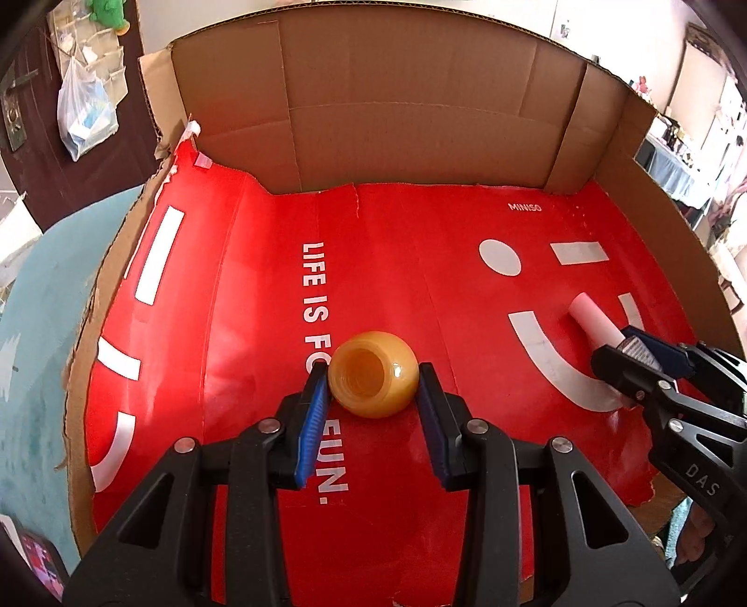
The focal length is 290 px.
Please tell me the depth of the round yellow jar as seen from the camera. Give it in mm. Format: JSON
Answer: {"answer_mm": 100}
What does the round yellow jar measure across in mm? Format: JSON
Answer: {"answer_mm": 35}
checking depth order, the cardboard box or the pink cap nearer the camera? Format: JSON
Answer: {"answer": "pink cap"}
